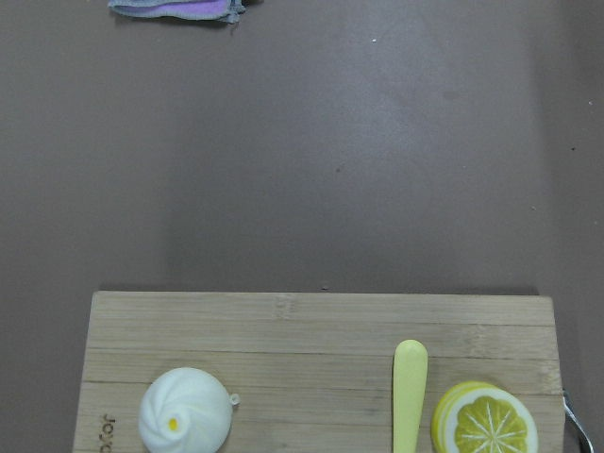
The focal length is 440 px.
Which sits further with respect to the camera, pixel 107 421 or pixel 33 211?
pixel 33 211

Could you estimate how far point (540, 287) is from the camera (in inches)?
12.63

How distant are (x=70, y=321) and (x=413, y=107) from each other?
322 mm

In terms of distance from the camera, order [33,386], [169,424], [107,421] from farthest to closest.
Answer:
[33,386] → [107,421] → [169,424]

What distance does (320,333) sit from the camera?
1.005 ft

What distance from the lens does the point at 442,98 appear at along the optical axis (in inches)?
14.22

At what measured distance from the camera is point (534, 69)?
36.2 centimetres

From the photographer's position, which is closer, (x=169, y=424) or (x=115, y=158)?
(x=169, y=424)

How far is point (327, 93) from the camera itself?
369mm

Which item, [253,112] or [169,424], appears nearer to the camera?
[169,424]

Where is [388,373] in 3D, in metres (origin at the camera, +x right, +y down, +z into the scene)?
(0.058, 0.101, 0.297)

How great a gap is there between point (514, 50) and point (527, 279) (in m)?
0.194

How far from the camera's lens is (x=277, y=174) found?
35.5cm

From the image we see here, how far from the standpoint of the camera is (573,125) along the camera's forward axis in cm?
34.9

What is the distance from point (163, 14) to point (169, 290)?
246 mm

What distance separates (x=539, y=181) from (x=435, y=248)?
0.098m

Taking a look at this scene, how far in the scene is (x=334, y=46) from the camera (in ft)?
1.244

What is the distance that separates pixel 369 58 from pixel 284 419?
0.966 ft

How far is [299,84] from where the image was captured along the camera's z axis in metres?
0.373

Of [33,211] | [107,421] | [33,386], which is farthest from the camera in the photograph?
[33,211]

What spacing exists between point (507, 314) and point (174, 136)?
0.293 metres

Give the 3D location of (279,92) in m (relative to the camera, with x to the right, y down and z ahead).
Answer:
(-0.020, -0.113, 0.372)

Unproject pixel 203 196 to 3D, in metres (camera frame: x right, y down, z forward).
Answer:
(-0.081, -0.023, 0.354)
